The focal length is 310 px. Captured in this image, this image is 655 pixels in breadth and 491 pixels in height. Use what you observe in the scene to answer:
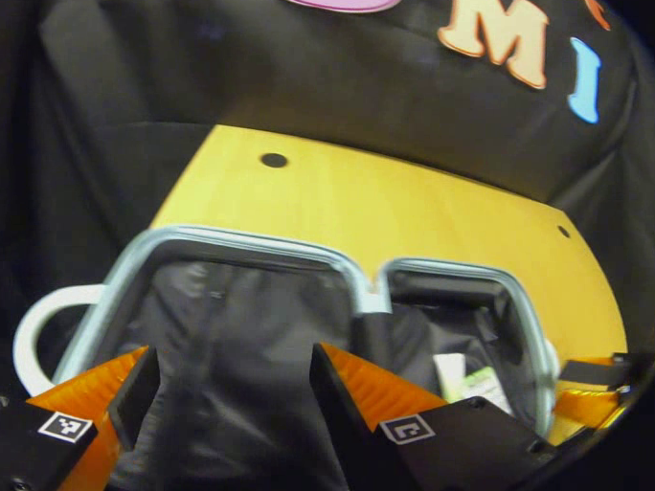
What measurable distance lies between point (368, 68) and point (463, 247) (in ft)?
1.365

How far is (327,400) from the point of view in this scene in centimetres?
11.7

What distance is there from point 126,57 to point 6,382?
0.906 meters

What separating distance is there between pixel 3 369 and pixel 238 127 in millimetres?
874

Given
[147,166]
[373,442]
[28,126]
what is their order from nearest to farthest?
[373,442] < [28,126] < [147,166]

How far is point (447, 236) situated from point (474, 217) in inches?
5.38

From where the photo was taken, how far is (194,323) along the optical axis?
0.803ft

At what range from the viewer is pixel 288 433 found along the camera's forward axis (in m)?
0.205

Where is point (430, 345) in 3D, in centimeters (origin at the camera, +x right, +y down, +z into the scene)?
(12.7, 12.9, 32.9)

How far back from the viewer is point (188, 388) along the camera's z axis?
0.207m

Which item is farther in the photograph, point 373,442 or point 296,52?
point 296,52

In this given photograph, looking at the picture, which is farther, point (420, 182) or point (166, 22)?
point (420, 182)

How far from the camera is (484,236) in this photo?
569 millimetres

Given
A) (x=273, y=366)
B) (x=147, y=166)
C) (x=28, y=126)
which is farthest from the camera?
(x=147, y=166)

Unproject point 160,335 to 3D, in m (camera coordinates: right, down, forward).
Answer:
(-0.138, 0.092, 0.225)

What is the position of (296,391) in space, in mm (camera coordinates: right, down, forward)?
(-18, 141, 233)

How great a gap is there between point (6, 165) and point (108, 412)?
651 mm

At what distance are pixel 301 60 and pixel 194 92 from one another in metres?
0.235

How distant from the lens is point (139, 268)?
0.237 m

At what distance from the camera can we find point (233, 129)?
612 mm

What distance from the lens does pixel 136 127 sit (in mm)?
532

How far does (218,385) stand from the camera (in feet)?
0.714

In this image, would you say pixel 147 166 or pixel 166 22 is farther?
pixel 147 166
